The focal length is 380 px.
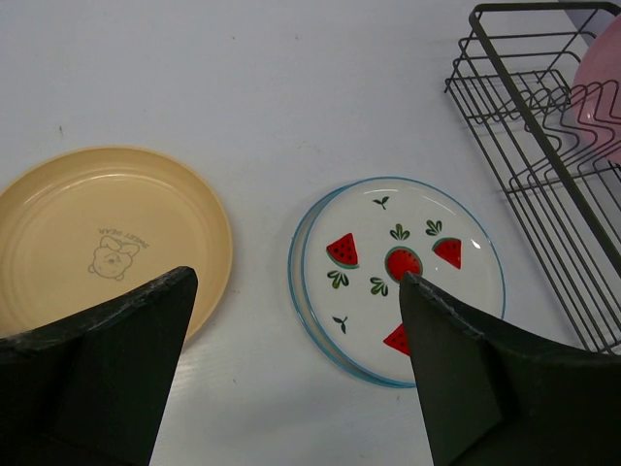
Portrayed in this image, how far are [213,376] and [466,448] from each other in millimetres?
264

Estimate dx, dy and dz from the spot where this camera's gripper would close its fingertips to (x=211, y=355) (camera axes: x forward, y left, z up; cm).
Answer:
(16.9, 7.7, -8.3)

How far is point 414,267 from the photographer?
37.5 centimetres

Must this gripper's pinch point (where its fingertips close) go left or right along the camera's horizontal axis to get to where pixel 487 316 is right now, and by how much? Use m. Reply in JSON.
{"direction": "right", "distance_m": 0.051}

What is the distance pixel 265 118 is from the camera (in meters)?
0.423

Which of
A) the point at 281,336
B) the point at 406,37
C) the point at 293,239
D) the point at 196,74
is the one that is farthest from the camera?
the point at 406,37

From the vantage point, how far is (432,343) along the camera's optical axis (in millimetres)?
109

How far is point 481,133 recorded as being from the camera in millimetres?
494

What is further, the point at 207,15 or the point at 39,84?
the point at 207,15

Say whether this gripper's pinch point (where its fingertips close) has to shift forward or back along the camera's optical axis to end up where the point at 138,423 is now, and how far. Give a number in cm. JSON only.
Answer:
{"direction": "back", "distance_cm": 4.6}

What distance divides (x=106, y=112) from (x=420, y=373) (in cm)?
39.3

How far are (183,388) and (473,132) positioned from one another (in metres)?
0.444

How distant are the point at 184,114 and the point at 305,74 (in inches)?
6.14

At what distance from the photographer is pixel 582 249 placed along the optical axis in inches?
18.05

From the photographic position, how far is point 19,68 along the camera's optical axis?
1.236 ft

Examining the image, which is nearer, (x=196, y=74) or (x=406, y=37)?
(x=196, y=74)

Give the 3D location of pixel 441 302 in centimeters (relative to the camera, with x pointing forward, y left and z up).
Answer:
(10.8, -3.7, -1.9)

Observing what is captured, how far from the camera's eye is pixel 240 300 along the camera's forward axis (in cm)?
34.2

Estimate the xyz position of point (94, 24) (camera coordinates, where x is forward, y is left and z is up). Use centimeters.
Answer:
(41.8, 24.0, 23.5)

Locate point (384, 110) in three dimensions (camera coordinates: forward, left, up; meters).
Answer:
(0.471, -0.092, 0.156)

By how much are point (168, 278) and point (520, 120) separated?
0.548 metres

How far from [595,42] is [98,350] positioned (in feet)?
2.069

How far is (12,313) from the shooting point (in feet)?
0.942

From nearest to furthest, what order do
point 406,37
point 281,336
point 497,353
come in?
point 497,353
point 281,336
point 406,37

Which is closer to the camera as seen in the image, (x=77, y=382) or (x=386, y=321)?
(x=77, y=382)

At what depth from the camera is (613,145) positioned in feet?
1.578

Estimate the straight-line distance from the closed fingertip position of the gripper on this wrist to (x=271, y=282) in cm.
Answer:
20.9
